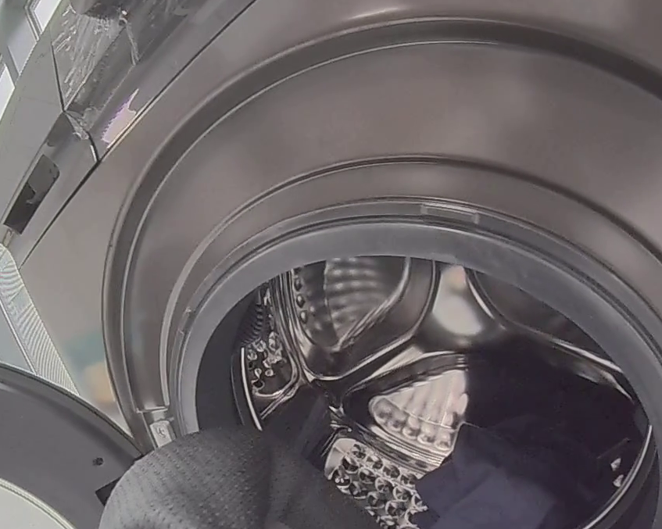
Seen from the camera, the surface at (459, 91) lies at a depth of 143 mm.
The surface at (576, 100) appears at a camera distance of 127 mm.
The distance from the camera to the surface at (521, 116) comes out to 137 mm.
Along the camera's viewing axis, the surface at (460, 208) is 154 mm out.
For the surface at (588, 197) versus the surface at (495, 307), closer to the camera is the surface at (588, 197).
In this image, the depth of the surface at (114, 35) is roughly 176 mm.
